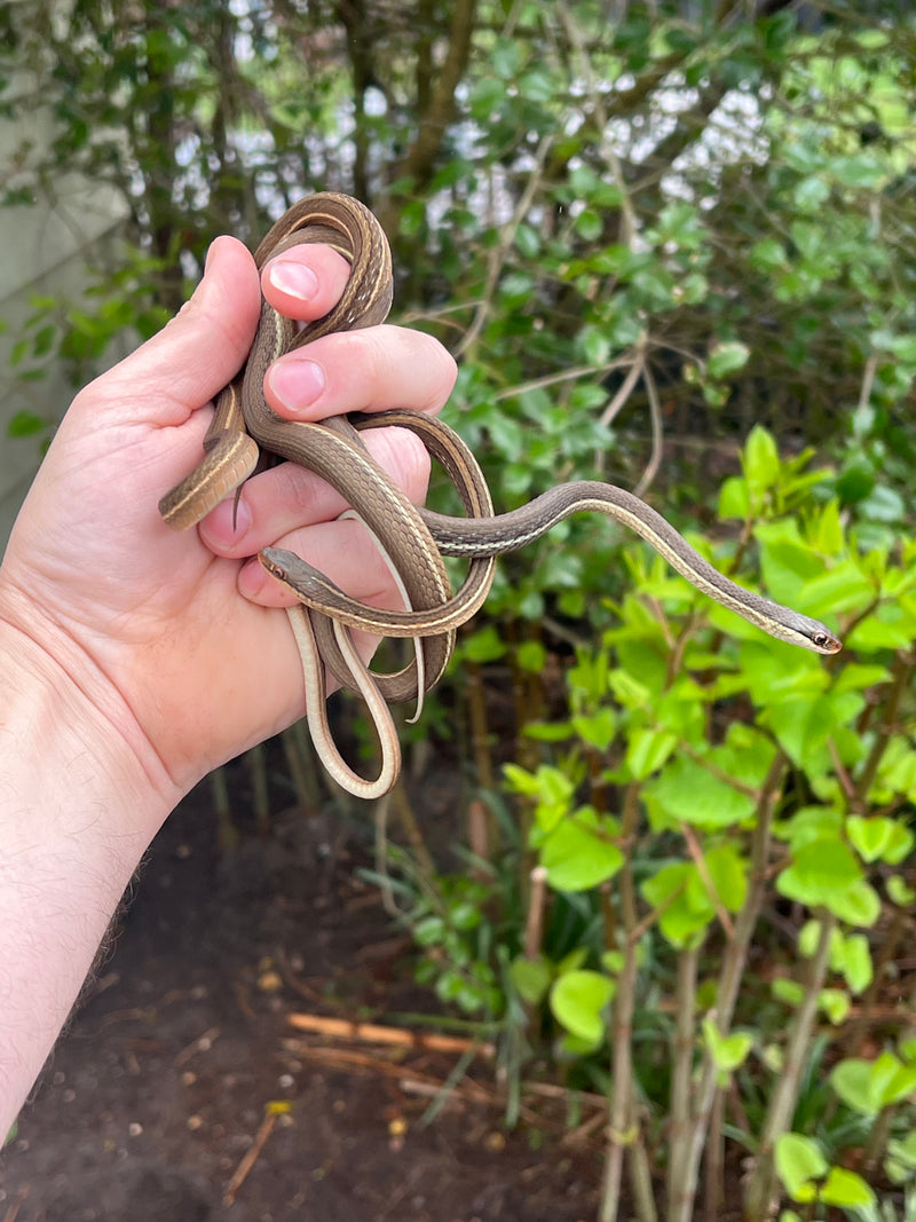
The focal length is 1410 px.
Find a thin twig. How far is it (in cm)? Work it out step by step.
Pixel: (250, 1157)
Opposite edges: (223, 1204), (275, 1112)
Size in the image = sqrt((275 - 223)^2 + (1204 - 1112)^2) = 106 px
Physical size ≈ 11.4 cm
Distance = focal length * physical size / size in the image = 1410 * 11.4 / 106 = 151.6 cm
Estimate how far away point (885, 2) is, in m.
1.413
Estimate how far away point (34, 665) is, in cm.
101.8
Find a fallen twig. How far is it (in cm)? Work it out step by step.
Pixel: (387, 1035)
Opposite edges: (287, 1021), (495, 1050)
Size in the image = sqrt((495 - 287)^2 + (1050 - 1021)^2) = 210 px
Physical size ≈ 25.0 cm
Distance = focal length * physical size / size in the image = 1410 * 25.0 / 210 = 167.9 cm
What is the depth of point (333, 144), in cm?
172.3
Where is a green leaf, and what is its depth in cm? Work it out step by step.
Pixel: (697, 796)
Opposite edges: (652, 781), (752, 813)
Size in the image = sqrt((752 - 652)^2 + (813 - 781)^2) = 105 px
Physical size ≈ 8.3 cm
Distance = focal length * physical size / size in the image = 1410 * 8.3 / 105 = 111.5 cm
